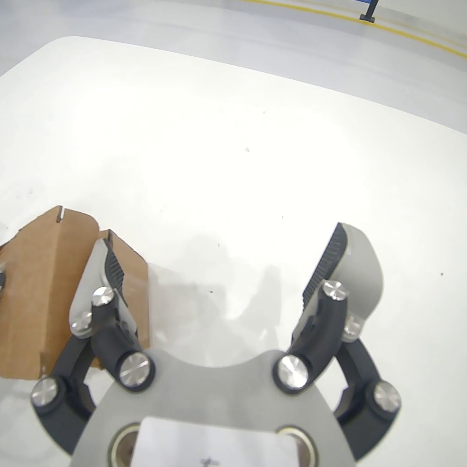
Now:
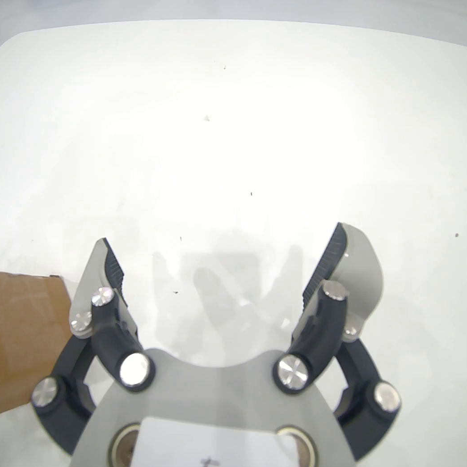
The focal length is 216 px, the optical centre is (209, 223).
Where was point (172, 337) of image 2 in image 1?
[185, 333]
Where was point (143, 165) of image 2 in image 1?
[175, 180]
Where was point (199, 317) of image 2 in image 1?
[212, 318]
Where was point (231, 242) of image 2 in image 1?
[246, 258]
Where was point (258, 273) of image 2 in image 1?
[266, 287]
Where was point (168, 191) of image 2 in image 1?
[195, 206]
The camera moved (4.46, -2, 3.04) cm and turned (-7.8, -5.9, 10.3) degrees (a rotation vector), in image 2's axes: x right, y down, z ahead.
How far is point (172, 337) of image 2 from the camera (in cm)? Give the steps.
Match in image 1: (185, 333)
Lens distortion: small
With the camera's turn undone = (185, 333) rotated by (7.8, 5.9, -10.3) degrees = (224, 299)
Shift in x = 224 - 172 = 52 px
Pixels from centre = 224 - 209 = 15 px
Depth = (focal length · move right - pixels from centre · move ahead) / shift = (216 · 4.46 - 15 · 3.04) / 52 = (963.36 - 45.6) / 52 = 917.76 / 52 = 17.6 cm
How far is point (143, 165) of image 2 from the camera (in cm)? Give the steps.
Match in image 1: (175, 180)
Lens distortion: small
With the camera's turn undone = (175, 180) rotated by (7.8, 5.9, -10.3) degrees = (187, 154)
Shift in x = 187 - 143 = 44 px
Pixels from centre = 187 - 209 = -22 px
Depth = (focal length · move right - pixels from centre · move ahead) / shift = (216 · 4.46 - (-22) · 3.04) / 44 = (963.36 - (-66.88)) / 44 = 1030.24 / 44 = 23.4 cm
